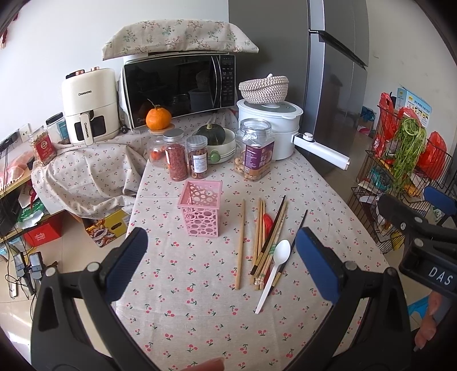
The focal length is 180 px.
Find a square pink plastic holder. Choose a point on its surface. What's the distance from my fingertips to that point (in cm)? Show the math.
Where the fingertips would meet: pixel (220, 225), depth ~ 13.1 cm
Square pink plastic holder: pixel (200, 208), depth ~ 30.6 cm
Ahead = object depth - fingertip depth = 30.6 - 13.1 = 17.5 cm
Right of the fingertips ~ -3.5 cm
Down from the fingertips ~ 1.6 cm
Total distance = sqrt(ahead**2 + right**2 + down**2) = sqrt(17.5**2 + (-3.5)**2 + 1.6**2) = 17.9 cm
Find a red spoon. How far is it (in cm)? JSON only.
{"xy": [267, 226], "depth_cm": 37.9}
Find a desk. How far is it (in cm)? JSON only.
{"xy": [200, 299], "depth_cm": 25.3}
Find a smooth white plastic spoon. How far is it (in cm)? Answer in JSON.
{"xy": [282, 252], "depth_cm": 31.3}
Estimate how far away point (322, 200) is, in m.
0.442
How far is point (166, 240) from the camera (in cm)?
35.7
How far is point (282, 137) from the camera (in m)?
0.527
